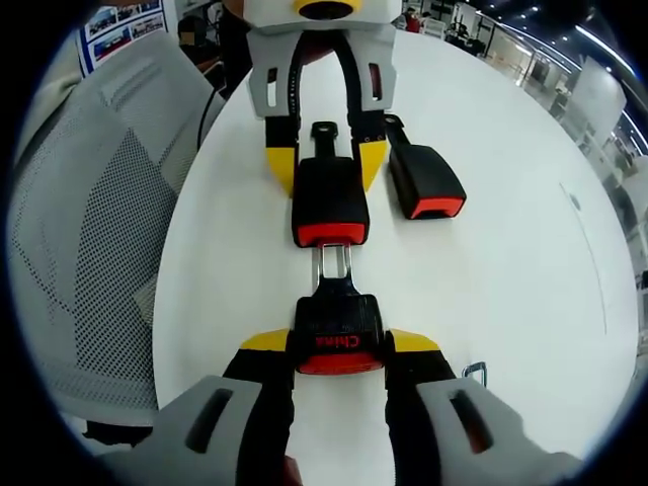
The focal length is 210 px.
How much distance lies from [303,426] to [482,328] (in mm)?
147

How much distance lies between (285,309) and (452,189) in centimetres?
15.1

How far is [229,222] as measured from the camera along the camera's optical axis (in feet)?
0.55

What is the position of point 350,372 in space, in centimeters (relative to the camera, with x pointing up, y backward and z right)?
(-7.1, -10.3, 1.1)

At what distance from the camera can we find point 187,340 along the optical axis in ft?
0.40

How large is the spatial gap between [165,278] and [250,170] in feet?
0.43

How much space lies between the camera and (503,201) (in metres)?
0.19

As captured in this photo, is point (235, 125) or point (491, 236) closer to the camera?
point (491, 236)

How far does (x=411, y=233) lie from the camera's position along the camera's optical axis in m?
0.17

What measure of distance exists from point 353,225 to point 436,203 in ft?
0.23

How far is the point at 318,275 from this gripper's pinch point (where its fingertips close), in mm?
44

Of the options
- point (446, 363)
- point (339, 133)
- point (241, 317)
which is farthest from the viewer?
point (339, 133)

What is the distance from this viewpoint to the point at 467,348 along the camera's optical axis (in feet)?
0.40

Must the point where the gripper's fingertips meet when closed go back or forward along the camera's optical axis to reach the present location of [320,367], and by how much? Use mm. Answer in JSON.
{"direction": "back", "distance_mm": 26}

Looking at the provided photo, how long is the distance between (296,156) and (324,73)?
0.33 meters

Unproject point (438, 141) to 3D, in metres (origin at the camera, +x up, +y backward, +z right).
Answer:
(0.132, -0.232, 0.141)

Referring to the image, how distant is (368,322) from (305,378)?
0.06m

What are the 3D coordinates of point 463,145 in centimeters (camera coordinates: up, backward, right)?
(13.5, -23.4, 18.3)

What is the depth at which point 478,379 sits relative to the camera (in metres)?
0.11

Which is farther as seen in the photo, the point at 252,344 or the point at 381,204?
the point at 381,204

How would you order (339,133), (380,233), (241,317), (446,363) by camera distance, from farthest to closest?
(339,133) > (380,233) > (241,317) > (446,363)

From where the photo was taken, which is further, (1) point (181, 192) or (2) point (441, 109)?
(2) point (441, 109)

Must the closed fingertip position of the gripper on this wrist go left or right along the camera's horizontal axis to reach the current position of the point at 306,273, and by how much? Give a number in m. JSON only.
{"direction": "left", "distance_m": 0.021}

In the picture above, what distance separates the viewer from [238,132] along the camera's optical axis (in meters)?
0.23

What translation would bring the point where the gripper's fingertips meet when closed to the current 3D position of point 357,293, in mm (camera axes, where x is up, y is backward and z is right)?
(31, -5, 13)

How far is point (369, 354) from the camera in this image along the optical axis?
0.10 meters

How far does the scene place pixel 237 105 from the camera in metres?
0.27
